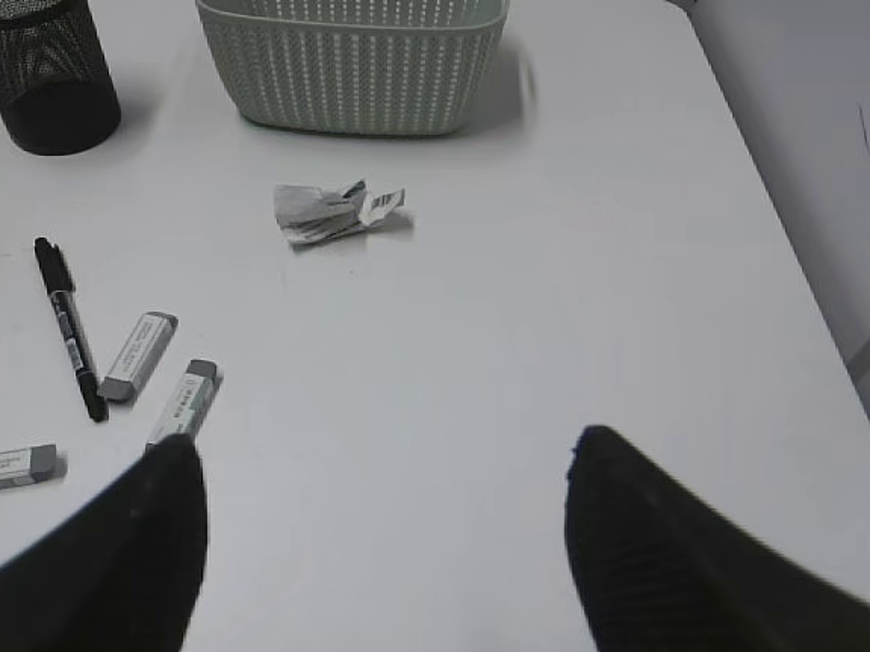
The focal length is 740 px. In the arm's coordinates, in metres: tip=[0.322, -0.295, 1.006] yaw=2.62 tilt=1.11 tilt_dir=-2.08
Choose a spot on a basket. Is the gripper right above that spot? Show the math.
Basket: at (338, 67)
Spot straight below the gripper: below the picture
Error right in the picture ~ -0.028 m
Error up in the picture ~ 0.364 m
Picture right, in the arm's axes = (cos(yaw), sin(yaw)) = (cos(2.62), sin(2.62)) = (-0.867, 0.498)
Picture up, in the arm's axes = (-sin(yaw), cos(yaw)) = (-0.498, -0.867)
Move = error right * picture right + error up * picture up = -0.028 * (-0.867, 0.498) + 0.364 * (-0.498, -0.867) = (-0.157, -0.330) m
New position = tip + move = (0.322, -0.295) + (-0.157, -0.330) = (0.165, -0.625) m
Length of the move = sqrt((-0.157)**2 + (-0.330)**2) = 0.365 m
Lined up (within 0.02 m)? 0.365 >= 0.02, so no
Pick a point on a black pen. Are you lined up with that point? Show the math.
Black pen: at (58, 280)
Spot straight below the gripper: below the picture
Error right in the picture ~ -0.185 m
Error up in the picture ~ 0.235 m
Picture right, in the arm's axes = (cos(yaw), sin(yaw)) = (cos(2.62), sin(2.62)) = (-0.867, 0.498)
Picture up, in the arm's axes = (-sin(yaw), cos(yaw)) = (-0.498, -0.867)
Move = error right * picture right + error up * picture up = -0.185 * (-0.867, 0.498) + 0.235 * (-0.498, -0.867) = (0.043, -0.296) m
New position = tip + move = (0.322, -0.295) + (0.043, -0.296) = (0.365, -0.591) m
Length of the move = sqrt(0.043**2 + (-0.296)**2) = 0.299 m
Lined up (within 0.02 m)? 0.299 >= 0.02, so no
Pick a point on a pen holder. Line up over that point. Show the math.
Pen holder: at (38, 53)
Spot straight below the gripper: below the picture
Error right in the picture ~ -0.206 m
Error up in the picture ~ 0.360 m
Picture right, in the arm's axes = (cos(yaw), sin(yaw)) = (cos(2.62), sin(2.62)) = (-0.867, 0.498)
Picture up, in the arm's axes = (-sin(yaw), cos(yaw)) = (-0.498, -0.867)
Move = error right * picture right + error up * picture up = -0.206 * (-0.867, 0.498) + 0.360 * (-0.498, -0.867) = (-0.001, -0.415) m
New position = tip + move = (0.322, -0.295) + (-0.001, -0.415) = (0.321, -0.710) m
Length of the move = sqrt((-0.001)**2 + (-0.415)**2) = 0.415 m
Lined up already (within 0.02 m)? 0.415 >= 0.02, so no
